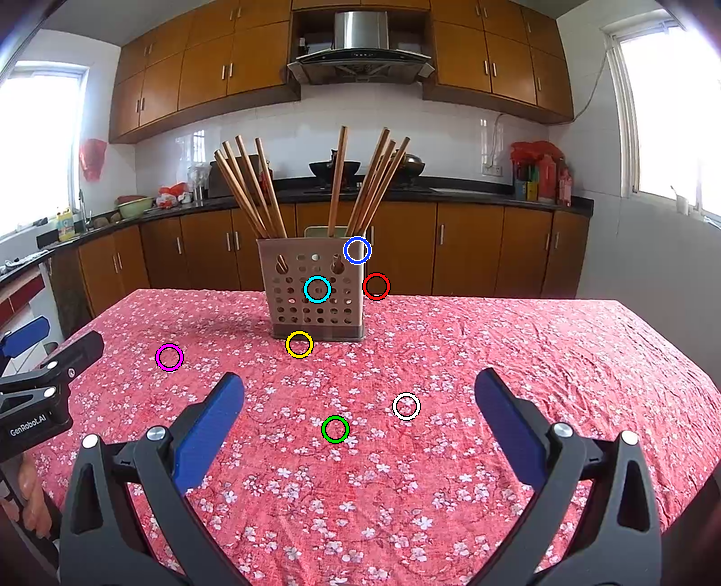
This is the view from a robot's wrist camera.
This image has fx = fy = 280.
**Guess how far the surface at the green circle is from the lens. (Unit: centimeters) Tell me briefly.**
23.1 centimeters.

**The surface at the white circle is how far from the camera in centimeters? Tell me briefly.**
Depth: 25.8 centimeters.

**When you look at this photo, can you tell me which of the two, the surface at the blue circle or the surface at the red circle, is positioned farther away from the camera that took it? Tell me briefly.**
the surface at the red circle

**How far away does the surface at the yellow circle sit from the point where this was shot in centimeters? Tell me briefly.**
Estimated at 36.2 centimeters.

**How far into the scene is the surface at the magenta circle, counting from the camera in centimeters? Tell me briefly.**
31.3 centimeters.

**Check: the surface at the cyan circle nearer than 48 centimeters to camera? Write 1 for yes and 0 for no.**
1

